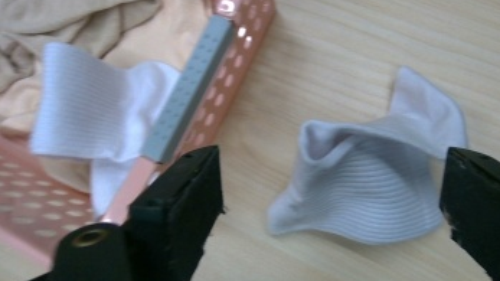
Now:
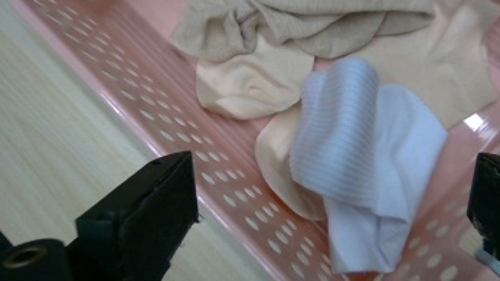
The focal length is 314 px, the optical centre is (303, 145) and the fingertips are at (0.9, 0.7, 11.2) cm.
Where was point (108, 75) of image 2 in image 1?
out of view
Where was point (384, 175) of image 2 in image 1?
[129, 130]
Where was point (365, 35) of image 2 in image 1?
[111, 32]
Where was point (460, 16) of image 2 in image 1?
out of view
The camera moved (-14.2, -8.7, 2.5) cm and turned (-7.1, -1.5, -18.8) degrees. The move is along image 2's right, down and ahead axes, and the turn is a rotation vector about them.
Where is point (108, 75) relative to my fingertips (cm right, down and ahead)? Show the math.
In image 1: out of view, so can't triangulate
Depth by eye ~ 16.0 cm
Right of the camera = (x - centre x) * depth / focal length = (108 - 303) * 16.0 / 314 = -9.9 cm
Down from the camera = (y - centre y) * depth / focal length = (75 - 145) * 16.0 / 314 = -3.6 cm
Offset = (right, down, depth) - fingertips = (-9.9, -3.6, 16.0) - (0.9, 0.7, 11.2) = (-10.8, -4.3, 4.8) cm
Between the fingers? no
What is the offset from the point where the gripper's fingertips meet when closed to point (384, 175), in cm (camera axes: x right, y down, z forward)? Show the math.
In image 1: (129, 130)
Lens distortion: small
With the camera's turn undone = (129, 130) rotated by (7.1, 1.5, 18.8) degrees = (156, 37)
Parallax in x = 156 - 384 = -228 px
Pixels from centre = 156 - 303 = -147 px
Depth = (focal length * move right - pixels from centre * move ahead) / parallax = (314 * (-14.2) - (-147) * 2.5) / (-228) = (-4458.8 - (-367.5)) / (-228) = -4091.3 / (-228) = 17.9 cm
Right of the camera = (x - centre x) * depth / focal length = (384 - 303) * 17.9 / 314 = 4.6 cm
Down from the camera = (y - centre y) * depth / focal length = (175 - 145) * 17.9 / 314 = 1.7 cm
Offset = (right, down, depth) - fingertips = (4.6, 1.7, 17.9) - (0.9, 0.7, 11.2) = (3.7, 1.0, 6.7) cm
Between the fingers? no
